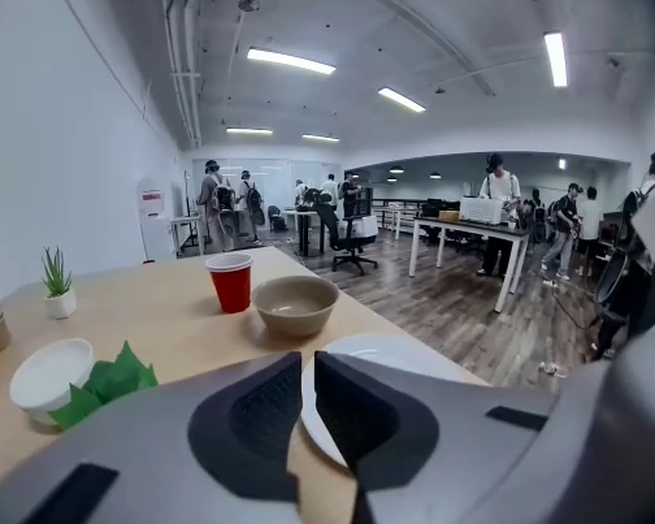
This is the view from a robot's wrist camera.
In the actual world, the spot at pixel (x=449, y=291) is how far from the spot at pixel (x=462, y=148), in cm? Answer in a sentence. The real-world distance between the spot at pixel (x=449, y=291) and the spot at pixel (x=462, y=148) is approximately 360.7 cm.
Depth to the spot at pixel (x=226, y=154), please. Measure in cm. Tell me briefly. The depth of the spot at pixel (x=226, y=154) is 468.8 cm.
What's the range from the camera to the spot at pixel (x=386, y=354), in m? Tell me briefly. The depth of the spot at pixel (x=386, y=354) is 0.218 m.
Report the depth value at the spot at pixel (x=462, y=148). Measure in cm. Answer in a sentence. The z-distance from the camera to the spot at pixel (x=462, y=148) is 359.5 cm.
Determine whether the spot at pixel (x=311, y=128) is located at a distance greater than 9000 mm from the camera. nope
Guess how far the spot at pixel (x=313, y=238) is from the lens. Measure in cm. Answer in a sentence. The spot at pixel (x=313, y=238) appears at a camera distance of 451.8 cm.
